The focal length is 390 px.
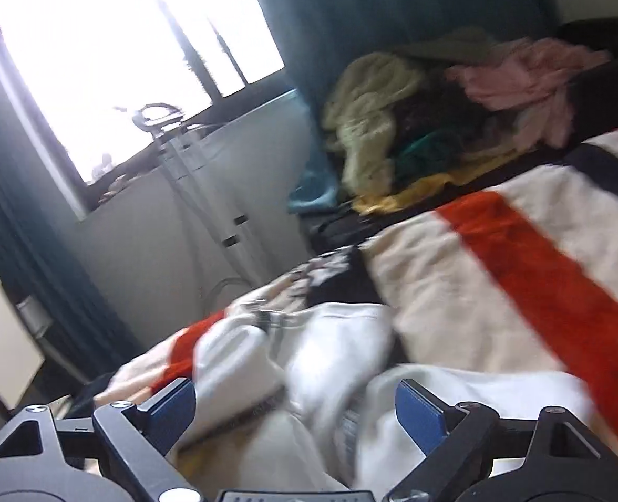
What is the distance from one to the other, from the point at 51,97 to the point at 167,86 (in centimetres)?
60.1

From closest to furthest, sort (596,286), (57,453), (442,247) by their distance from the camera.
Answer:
(57,453) < (596,286) < (442,247)

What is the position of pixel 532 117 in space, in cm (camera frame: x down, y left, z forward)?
(-42.6, -68.6, 101.4)

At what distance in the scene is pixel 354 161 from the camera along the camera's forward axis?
4.091ft

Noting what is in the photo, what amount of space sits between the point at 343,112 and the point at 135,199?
37.33 inches

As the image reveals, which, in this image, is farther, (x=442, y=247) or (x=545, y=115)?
(x=545, y=115)

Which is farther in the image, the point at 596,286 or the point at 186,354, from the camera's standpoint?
the point at 186,354

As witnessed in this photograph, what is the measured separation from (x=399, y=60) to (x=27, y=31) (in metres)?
1.761

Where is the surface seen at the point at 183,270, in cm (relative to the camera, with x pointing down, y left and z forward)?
(8.3, 56.7, 170.2)

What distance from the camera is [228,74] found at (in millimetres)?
1602

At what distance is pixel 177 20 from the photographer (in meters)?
1.476

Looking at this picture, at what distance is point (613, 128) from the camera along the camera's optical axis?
86.7 centimetres

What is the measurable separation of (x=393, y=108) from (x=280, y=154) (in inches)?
21.52

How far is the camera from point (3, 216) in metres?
1.419

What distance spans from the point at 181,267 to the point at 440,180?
3.810 ft

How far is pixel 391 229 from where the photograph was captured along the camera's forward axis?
0.551m

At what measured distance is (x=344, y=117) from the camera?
1.361 meters

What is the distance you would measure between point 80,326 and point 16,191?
71.3cm

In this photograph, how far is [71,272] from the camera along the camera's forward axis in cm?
154.7

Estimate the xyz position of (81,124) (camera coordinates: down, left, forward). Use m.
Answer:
(-0.631, 1.070, 1.568)

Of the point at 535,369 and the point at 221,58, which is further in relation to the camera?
the point at 221,58

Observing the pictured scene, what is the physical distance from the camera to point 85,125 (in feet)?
5.166

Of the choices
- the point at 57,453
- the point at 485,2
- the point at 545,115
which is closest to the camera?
the point at 57,453
